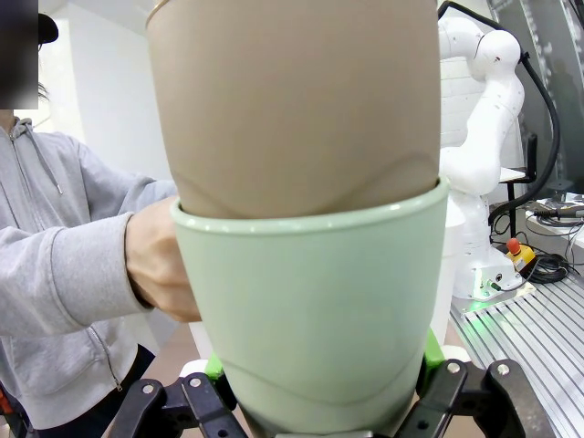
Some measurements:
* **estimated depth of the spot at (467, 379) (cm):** 8.5
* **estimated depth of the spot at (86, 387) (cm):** 47.8
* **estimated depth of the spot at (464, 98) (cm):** 325.4
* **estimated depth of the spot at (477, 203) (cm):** 73.8
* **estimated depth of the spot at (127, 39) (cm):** 222.1
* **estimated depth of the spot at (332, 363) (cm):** 7.2
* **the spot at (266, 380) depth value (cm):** 7.7
